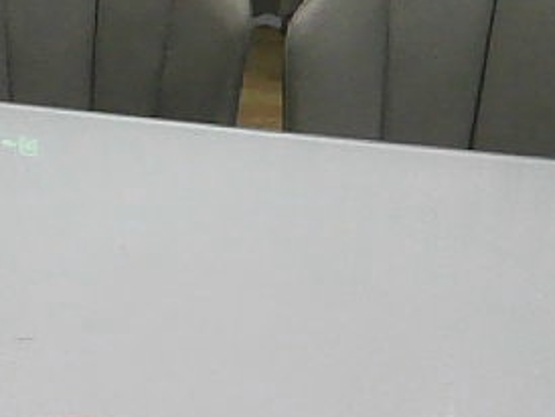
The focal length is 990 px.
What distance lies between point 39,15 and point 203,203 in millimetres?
745

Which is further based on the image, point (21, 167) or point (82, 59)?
point (82, 59)

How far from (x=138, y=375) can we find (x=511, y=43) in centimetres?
88.0

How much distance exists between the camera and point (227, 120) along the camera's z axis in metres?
1.317

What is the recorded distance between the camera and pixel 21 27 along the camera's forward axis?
141.1 centimetres

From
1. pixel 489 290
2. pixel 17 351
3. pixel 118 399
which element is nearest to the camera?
pixel 118 399

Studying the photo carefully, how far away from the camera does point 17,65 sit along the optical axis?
142.8 cm

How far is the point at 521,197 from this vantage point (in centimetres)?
81.7

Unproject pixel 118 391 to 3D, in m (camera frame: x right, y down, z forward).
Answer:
(-0.087, 0.100, 0.537)

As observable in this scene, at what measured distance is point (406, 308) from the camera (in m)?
0.643

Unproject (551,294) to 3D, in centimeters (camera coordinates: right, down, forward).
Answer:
(17.7, 5.7, 67.2)

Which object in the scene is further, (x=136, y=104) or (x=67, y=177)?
(x=136, y=104)

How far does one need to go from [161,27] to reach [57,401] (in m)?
0.919

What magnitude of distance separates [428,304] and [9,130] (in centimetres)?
43.7

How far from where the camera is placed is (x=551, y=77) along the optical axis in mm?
1279

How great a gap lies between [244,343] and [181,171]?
0.271 meters

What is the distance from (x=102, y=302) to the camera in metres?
0.625

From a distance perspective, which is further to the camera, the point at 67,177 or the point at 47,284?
the point at 67,177

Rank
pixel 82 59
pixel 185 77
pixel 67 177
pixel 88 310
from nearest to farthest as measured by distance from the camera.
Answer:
pixel 88 310 → pixel 67 177 → pixel 185 77 → pixel 82 59

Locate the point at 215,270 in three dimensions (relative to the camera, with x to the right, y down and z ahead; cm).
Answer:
(-4.2, 4.2, 67.5)

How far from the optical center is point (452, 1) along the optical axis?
130.3cm

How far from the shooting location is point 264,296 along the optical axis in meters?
0.645

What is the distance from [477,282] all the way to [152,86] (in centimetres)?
80.6
